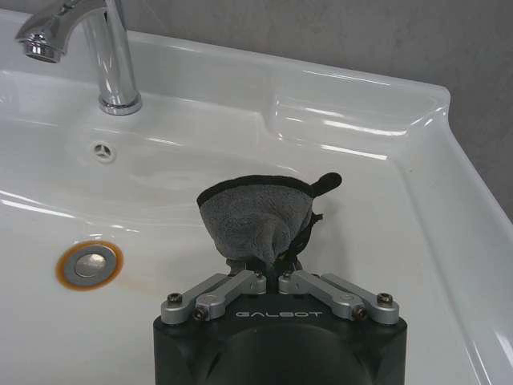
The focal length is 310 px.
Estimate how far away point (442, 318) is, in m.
0.248
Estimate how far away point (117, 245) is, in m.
0.379
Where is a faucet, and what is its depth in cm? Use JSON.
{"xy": [43, 35], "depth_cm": 23.0}
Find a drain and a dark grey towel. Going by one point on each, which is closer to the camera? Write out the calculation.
Drain: at (91, 264), depth ≈ 36.3 cm
Dark grey towel: at (257, 216), depth ≈ 20.4 cm
Depths: 20.4 < 36.3
Answer: dark grey towel
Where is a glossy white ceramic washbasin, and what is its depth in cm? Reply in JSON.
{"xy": [414, 228], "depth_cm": 31.5}
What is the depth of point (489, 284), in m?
0.251
